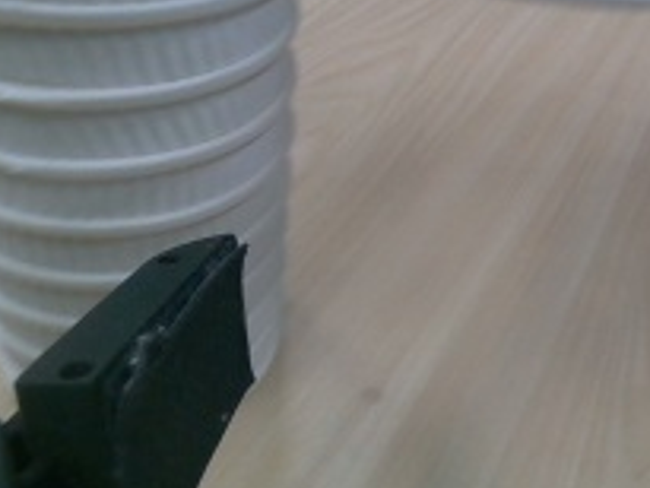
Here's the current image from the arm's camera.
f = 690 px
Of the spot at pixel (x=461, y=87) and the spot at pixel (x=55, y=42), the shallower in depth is the spot at pixel (x=55, y=42).
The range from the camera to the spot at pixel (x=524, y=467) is 19.3 cm.
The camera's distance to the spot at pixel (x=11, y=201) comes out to 13.7 cm.
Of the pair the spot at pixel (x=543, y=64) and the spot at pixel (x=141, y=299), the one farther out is the spot at pixel (x=543, y=64).
